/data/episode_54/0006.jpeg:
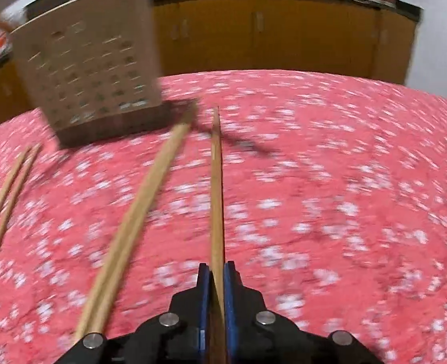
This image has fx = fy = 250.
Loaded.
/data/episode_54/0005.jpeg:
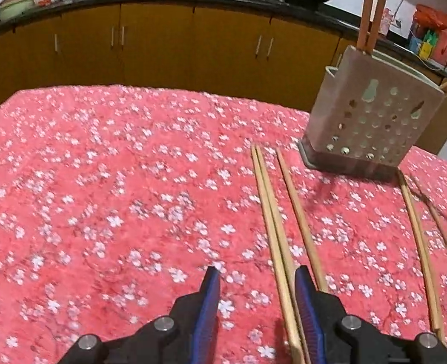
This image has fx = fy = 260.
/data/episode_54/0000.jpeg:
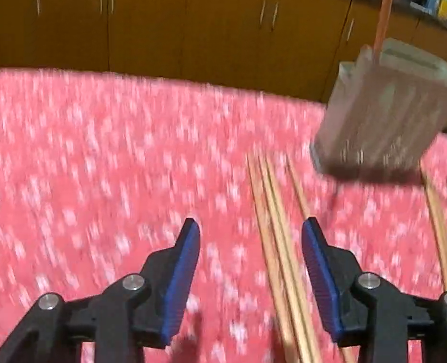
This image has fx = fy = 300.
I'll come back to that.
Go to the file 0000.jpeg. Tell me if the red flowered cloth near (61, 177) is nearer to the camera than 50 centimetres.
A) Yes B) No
A
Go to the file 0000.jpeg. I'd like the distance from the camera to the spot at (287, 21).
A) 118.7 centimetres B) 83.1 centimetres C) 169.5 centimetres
A
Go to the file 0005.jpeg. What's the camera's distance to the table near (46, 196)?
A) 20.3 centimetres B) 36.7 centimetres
A
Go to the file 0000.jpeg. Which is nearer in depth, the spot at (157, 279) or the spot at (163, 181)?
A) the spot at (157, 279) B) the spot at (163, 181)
A
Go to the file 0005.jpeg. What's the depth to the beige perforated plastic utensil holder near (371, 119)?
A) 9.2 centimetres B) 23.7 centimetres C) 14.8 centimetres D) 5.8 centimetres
B
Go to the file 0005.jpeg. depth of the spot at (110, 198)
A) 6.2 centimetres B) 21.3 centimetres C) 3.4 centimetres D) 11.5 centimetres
B
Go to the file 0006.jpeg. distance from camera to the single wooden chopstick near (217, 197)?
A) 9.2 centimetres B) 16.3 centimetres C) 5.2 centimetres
B
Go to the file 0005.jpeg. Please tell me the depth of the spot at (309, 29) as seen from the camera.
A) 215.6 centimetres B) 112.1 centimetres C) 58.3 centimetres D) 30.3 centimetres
B
